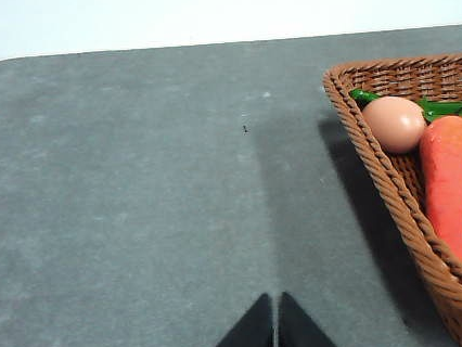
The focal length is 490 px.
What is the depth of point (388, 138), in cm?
37.8
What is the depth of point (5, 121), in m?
0.51
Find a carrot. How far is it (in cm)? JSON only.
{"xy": [449, 182], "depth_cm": 30.6}
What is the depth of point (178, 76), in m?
0.60
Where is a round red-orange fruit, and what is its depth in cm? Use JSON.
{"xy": [395, 123], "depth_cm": 37.5}
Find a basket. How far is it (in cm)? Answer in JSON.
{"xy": [398, 221], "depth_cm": 24.6}
